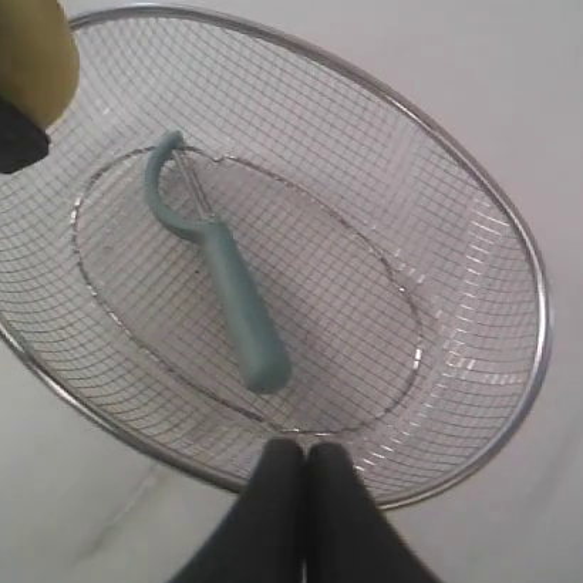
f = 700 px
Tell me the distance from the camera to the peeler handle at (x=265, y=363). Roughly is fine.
It's about 14in away.

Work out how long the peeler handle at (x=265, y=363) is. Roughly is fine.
Approximately 4in.

